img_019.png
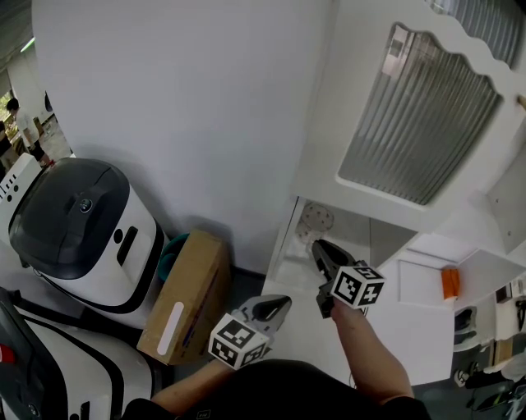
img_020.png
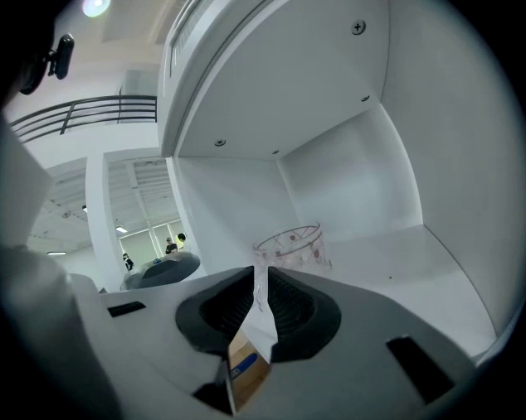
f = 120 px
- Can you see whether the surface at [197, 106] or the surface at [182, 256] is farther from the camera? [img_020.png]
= surface at [182, 256]
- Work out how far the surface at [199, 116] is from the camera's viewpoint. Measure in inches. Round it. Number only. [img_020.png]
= 4
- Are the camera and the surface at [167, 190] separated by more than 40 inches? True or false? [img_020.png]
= True.
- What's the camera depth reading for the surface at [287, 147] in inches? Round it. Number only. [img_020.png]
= 9
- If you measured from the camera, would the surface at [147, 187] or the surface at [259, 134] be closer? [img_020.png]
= surface at [259, 134]
